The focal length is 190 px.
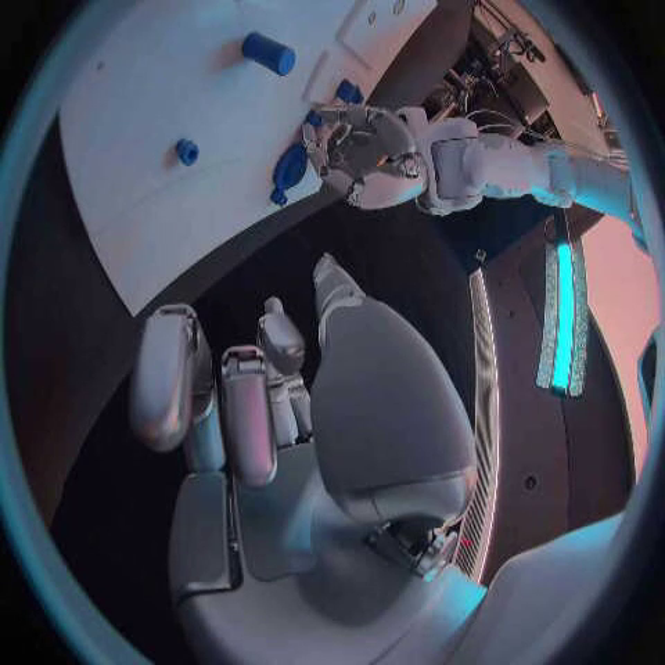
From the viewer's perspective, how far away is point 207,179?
0.128 meters

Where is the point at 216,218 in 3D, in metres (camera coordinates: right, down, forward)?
(-0.128, -0.106, 0.177)

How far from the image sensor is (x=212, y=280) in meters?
0.271

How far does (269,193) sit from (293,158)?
0.054 meters

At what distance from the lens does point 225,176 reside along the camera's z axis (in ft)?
0.476

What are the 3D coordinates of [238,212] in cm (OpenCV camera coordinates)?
(-11.6, -12.5, 20.7)

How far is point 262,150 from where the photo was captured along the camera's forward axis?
0.527 ft

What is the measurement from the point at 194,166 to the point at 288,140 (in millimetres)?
125

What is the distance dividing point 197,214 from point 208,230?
3.3cm

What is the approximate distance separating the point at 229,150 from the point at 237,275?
0.209 meters

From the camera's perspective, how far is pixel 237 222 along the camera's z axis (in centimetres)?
21.9

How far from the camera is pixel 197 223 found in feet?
0.506

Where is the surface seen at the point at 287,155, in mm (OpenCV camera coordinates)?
(-51, -182, 195)

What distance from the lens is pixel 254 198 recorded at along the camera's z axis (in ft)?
0.701

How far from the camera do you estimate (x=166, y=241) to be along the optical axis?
13.0cm

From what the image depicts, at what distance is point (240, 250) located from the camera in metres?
0.293
